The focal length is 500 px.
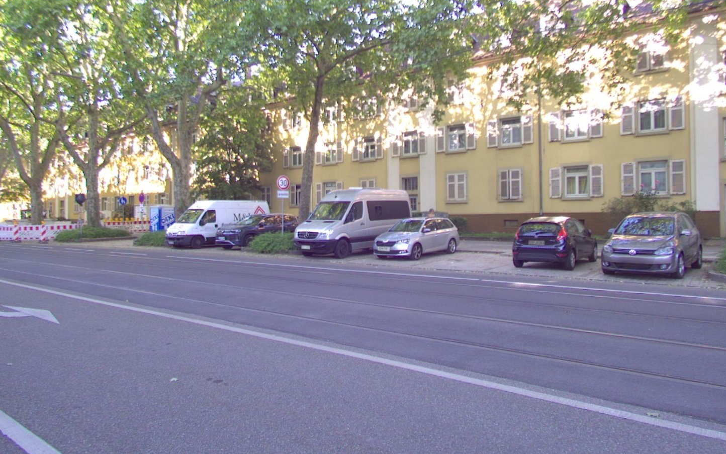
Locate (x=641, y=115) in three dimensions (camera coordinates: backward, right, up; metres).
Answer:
(-24.53, 13.62, 5.31)

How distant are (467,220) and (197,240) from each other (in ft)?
48.5

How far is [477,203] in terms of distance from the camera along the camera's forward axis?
29.4m

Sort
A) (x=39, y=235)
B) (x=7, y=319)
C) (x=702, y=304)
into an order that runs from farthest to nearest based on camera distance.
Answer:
(x=39, y=235) → (x=702, y=304) → (x=7, y=319)

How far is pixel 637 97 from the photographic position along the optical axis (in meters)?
24.3

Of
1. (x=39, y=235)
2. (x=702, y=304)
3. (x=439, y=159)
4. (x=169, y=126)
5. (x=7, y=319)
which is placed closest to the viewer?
(x=7, y=319)

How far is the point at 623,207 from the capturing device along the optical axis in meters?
22.7

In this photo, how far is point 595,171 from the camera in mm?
25422

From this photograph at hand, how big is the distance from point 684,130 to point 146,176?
47190 mm

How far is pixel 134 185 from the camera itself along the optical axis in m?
52.5

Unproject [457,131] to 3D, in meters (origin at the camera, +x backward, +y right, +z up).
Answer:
(-30.38, 5.77, 5.63)

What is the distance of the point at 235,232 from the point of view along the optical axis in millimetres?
22632

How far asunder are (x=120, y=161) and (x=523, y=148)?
146 feet

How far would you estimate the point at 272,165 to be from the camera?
40128 millimetres

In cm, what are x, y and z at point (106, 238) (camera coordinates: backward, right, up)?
(-3380, -1740, -73)

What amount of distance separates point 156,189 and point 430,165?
31.3 m

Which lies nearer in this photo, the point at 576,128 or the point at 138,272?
the point at 138,272

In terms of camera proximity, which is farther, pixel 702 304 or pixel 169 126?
pixel 169 126

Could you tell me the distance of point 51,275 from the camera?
42.8 feet

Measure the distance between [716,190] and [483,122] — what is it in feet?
38.4

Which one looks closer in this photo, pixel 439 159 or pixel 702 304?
pixel 702 304

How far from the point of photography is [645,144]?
79.0 feet

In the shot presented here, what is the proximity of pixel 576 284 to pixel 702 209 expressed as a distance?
16.0 meters
